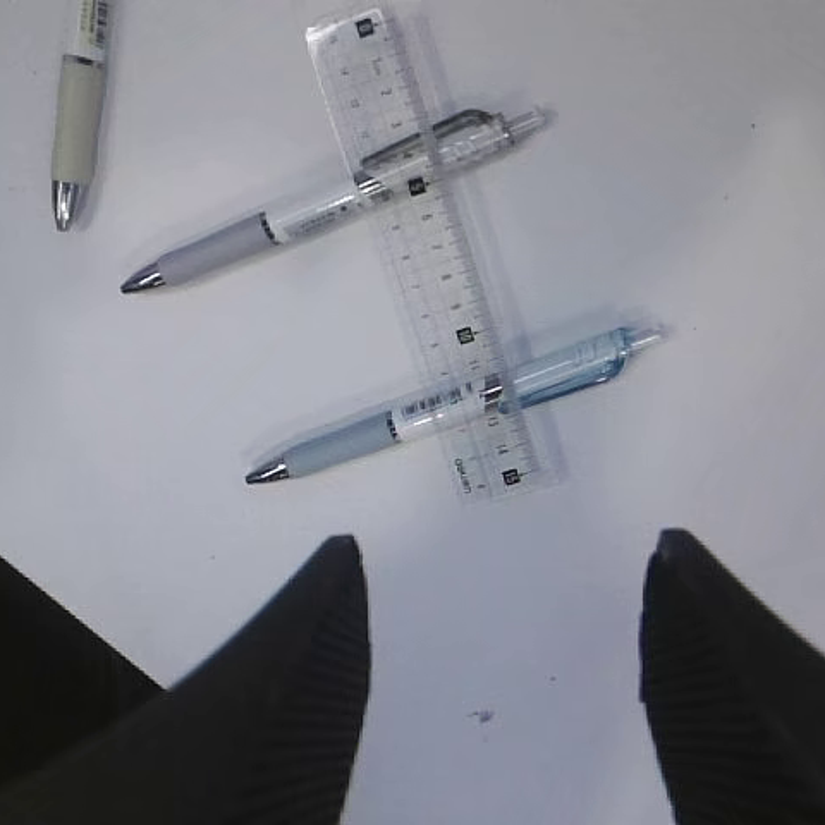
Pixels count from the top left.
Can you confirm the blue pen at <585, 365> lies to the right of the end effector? yes
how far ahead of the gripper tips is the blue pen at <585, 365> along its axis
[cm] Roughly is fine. about 15 centimetres
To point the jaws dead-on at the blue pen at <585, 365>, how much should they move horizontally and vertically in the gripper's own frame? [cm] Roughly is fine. right 3 centimetres and down 4 centimetres
